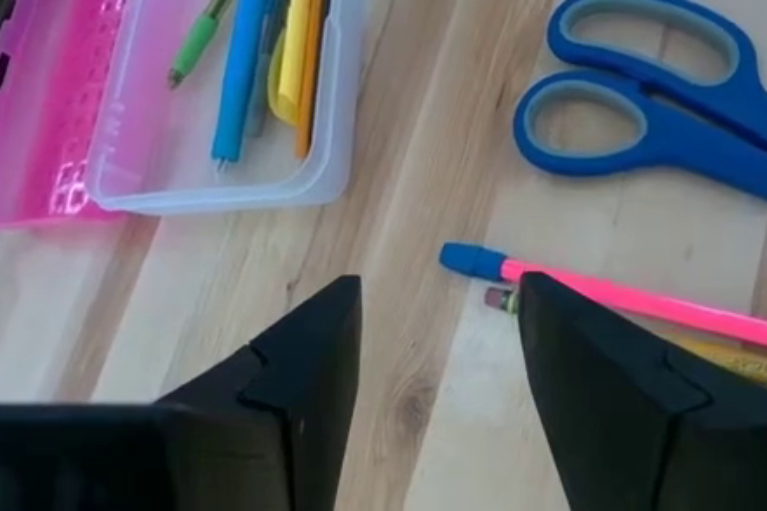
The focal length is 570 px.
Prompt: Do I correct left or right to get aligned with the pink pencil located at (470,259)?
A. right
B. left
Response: A. right

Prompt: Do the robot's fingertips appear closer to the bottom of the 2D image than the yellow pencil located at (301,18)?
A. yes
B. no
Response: A. yes

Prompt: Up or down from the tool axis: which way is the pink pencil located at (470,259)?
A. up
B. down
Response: B. down

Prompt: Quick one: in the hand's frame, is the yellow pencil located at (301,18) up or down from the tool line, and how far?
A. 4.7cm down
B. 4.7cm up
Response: B. 4.7cm up

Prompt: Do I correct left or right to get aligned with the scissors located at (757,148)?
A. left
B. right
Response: B. right

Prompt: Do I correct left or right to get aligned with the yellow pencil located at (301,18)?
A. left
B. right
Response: A. left

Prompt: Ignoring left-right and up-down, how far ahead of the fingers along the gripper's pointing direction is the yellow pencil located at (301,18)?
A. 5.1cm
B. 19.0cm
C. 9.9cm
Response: B. 19.0cm

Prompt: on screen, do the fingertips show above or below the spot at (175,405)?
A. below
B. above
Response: B. above

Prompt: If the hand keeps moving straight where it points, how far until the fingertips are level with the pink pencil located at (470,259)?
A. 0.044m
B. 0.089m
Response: B. 0.089m

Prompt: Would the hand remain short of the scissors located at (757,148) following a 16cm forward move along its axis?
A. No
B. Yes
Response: A. No

